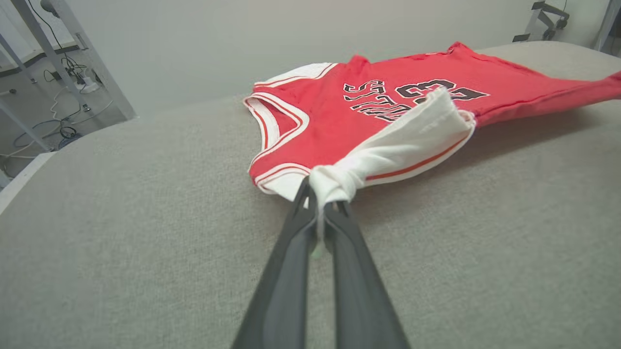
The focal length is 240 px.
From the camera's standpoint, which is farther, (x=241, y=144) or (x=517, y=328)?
(x=241, y=144)

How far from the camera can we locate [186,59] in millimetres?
556

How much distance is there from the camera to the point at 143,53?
528mm

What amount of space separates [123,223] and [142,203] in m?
0.025

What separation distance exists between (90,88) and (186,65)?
147.6cm

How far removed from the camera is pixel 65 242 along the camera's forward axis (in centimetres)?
21.4

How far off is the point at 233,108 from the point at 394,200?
0.271m

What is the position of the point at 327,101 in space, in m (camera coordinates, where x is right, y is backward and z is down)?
(0.023, -0.322, -0.089)

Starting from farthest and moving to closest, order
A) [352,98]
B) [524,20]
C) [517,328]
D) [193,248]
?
[524,20], [352,98], [193,248], [517,328]

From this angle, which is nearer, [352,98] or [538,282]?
[538,282]

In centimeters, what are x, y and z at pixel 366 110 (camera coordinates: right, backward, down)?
(7.1, -29.8, -7.1)

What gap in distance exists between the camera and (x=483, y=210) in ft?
0.651

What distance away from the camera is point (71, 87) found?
1213mm

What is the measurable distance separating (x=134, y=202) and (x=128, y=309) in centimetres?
10.9

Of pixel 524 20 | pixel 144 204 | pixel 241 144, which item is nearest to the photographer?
pixel 144 204

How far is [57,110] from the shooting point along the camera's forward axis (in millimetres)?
1332

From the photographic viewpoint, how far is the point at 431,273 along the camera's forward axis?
169 millimetres

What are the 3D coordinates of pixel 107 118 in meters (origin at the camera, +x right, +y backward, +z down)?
(-1.063, -1.201, -0.252)

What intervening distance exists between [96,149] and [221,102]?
18.9 centimetres

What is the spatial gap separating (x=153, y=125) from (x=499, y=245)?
440 millimetres

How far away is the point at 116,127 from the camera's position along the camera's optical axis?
36.9cm

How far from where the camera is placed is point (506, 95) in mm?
269

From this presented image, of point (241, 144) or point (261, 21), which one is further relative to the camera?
point (261, 21)
